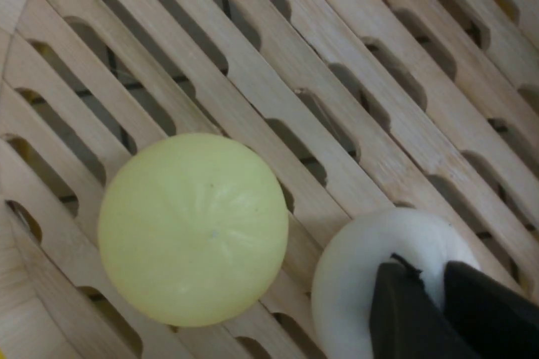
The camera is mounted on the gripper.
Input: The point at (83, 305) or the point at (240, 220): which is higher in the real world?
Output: the point at (240, 220)
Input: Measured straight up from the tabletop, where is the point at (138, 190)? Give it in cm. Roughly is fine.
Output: 3 centimetres
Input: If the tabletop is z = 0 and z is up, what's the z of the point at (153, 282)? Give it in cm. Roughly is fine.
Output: 3 centimetres
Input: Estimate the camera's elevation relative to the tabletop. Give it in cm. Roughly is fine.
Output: 15 centimetres
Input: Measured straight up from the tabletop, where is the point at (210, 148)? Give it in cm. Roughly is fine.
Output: 3 centimetres
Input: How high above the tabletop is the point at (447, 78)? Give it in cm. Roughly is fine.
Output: 0 centimetres
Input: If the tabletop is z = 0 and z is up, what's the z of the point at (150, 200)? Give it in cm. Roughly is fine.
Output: 3 centimetres
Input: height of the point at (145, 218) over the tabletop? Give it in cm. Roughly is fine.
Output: 3 centimetres
